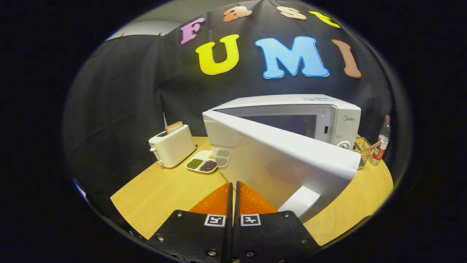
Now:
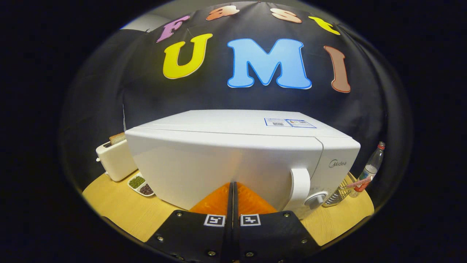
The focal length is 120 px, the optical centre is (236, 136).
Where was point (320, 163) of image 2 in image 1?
[339, 117]
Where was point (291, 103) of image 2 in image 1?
[316, 88]
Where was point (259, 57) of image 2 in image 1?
[284, 53]
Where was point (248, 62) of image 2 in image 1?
[276, 57]
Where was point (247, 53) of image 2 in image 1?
[274, 50]
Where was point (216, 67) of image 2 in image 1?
[251, 63]
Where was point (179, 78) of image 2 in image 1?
[219, 73]
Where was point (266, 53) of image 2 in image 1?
[288, 49]
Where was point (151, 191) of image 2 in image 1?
[211, 168]
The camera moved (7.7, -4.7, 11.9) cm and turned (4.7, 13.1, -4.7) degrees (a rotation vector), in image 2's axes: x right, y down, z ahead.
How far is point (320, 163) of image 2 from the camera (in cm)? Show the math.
Match in image 1: (339, 117)
Lens distortion: too large to triangulate
Depth ≈ 10.7 cm
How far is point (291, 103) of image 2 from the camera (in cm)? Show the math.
Match in image 1: (316, 88)
Lens distortion: too large to triangulate
Depth ≈ 44.3 cm
